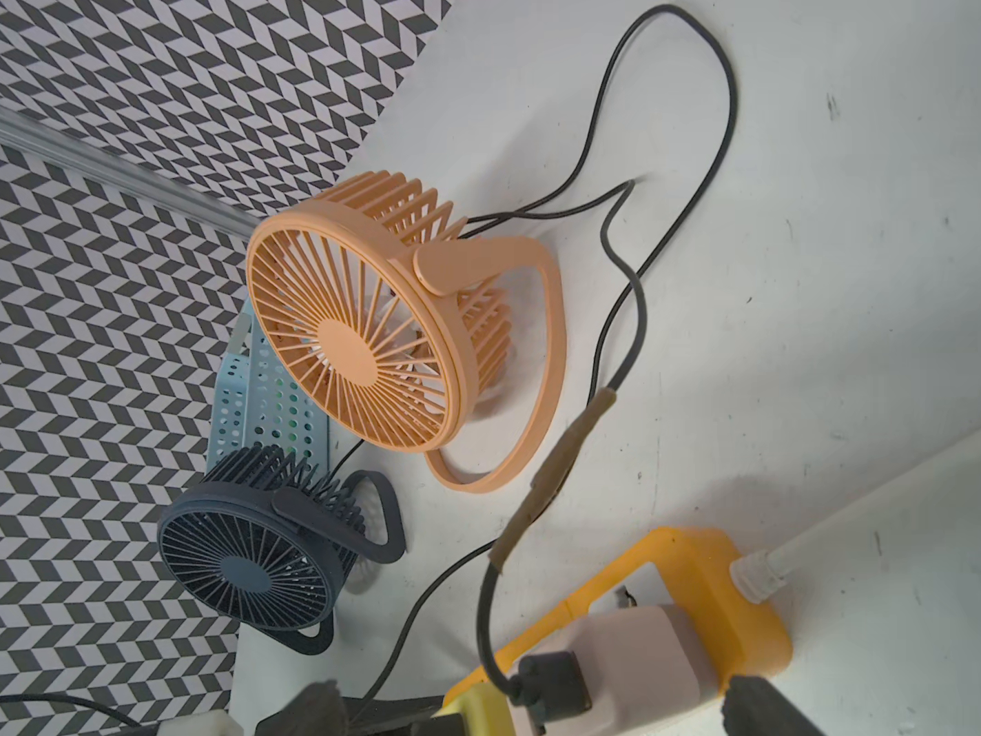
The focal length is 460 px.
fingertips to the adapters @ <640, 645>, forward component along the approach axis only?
2.3 cm.

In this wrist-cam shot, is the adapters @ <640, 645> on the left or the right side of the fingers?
Right.

